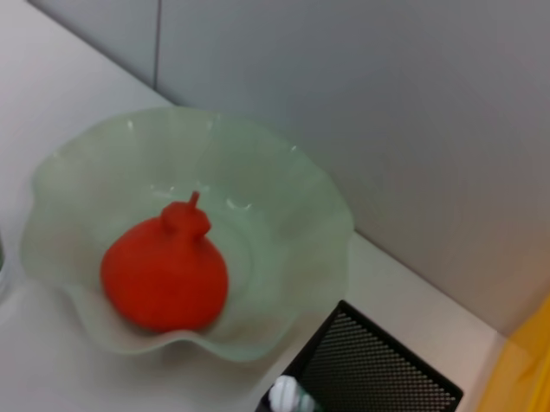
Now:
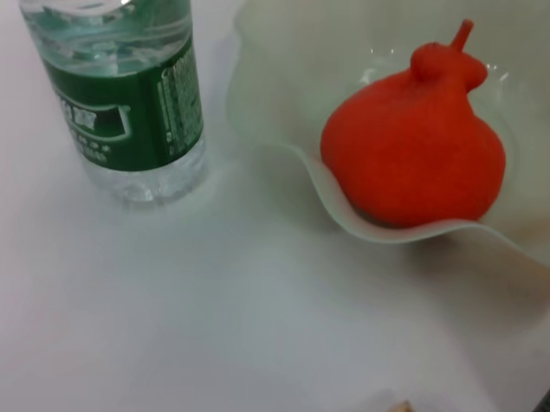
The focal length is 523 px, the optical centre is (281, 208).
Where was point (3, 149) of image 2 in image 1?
out of view
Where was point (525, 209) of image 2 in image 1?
[251, 307]
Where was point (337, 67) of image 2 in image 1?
[123, 201]
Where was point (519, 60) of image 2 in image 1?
[258, 195]
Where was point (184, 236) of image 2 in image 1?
out of view
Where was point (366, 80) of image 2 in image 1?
[148, 209]
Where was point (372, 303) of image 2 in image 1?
[134, 388]
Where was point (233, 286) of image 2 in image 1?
[26, 386]
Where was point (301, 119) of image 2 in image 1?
[90, 246]
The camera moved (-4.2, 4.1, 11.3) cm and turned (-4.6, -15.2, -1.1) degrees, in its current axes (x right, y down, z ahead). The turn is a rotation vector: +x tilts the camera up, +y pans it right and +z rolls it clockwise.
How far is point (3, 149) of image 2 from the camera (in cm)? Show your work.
Match in image 1: out of view, so can't triangulate
Estimated depth ~ 27.4 cm
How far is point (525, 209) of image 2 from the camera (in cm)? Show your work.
Match in image 1: (251, 307)
Lens distortion: small
With the camera's turn undone = (251, 307) rotated by (4.6, 15.2, 1.1) degrees = (389, 266)
Disparity in x = 389 - 525 = -136 px
Pixels from centre = 389 - 281 = 108 px
Depth = (focal length * move right - pixels from centre * move ahead) / disparity = (523 * (-4.2) - 108 * 11.3) / (-136) = (-2196.6 - 1220.4) / (-136) = -3417 / (-136) = 25.1 cm
